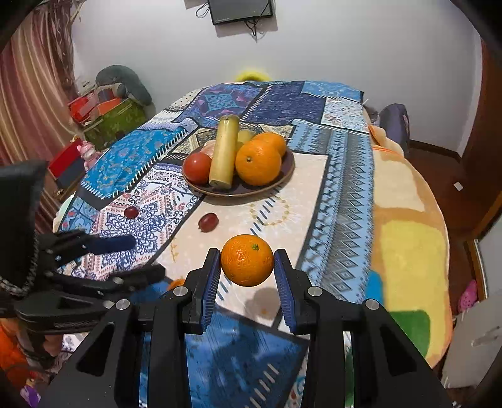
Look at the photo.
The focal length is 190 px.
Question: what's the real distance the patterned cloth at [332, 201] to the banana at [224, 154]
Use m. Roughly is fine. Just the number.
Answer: 0.17

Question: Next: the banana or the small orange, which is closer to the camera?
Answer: small orange

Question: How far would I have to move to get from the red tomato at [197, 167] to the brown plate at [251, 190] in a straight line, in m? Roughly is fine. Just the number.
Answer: 0.09

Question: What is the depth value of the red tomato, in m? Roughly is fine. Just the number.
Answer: 0.27

